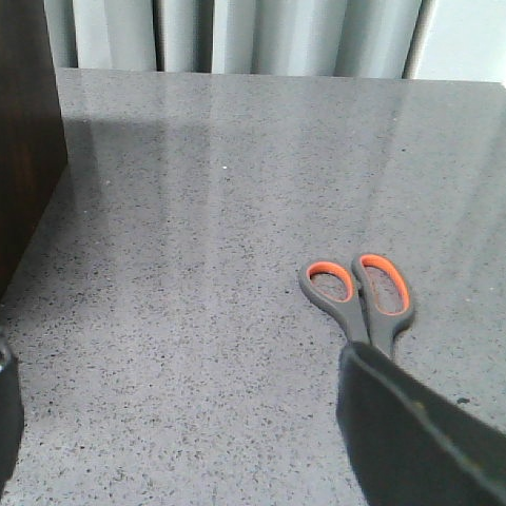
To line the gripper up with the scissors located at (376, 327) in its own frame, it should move 134 mm to the right and 104 mm down.
